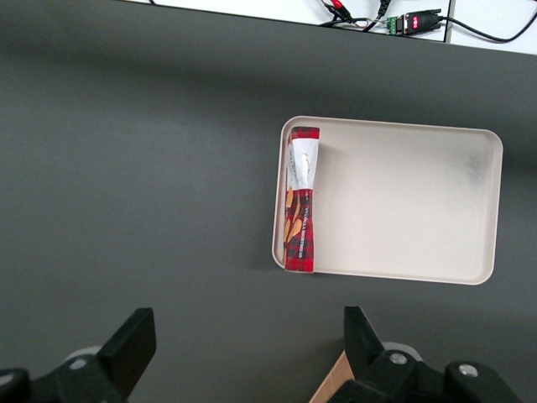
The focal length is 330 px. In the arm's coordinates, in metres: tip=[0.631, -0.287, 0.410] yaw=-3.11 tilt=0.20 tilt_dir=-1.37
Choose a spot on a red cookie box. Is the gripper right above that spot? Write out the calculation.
Red cookie box: at (301, 202)
Going straight down, the gripper lands at: (270, 241)
Offset right in the picture ≈ 0.048 m
Offset up in the picture ≈ 0.065 m
Picture right, in the arm's axes = (cos(yaw), sin(yaw)) = (cos(-3.11), sin(-3.11)) = (-1.000, -0.032)
Picture up, in the arm's axes = (-sin(yaw), cos(yaw)) = (0.032, -1.000)
Move = offset right × picture right + offset up × picture up = 0.048 × (-1.000, -0.032) + 0.065 × (0.032, -1.000) = (-0.046, -0.067) m
Goal = tip + move = (0.631, -0.287) + (-0.046, -0.067) = (0.585, -0.354) m
Distance to move = √((-0.046)² + (-0.067)²) = 0.081 m
Lined up (within 0.02 m)? 0.081 ≥ 0.02, so no
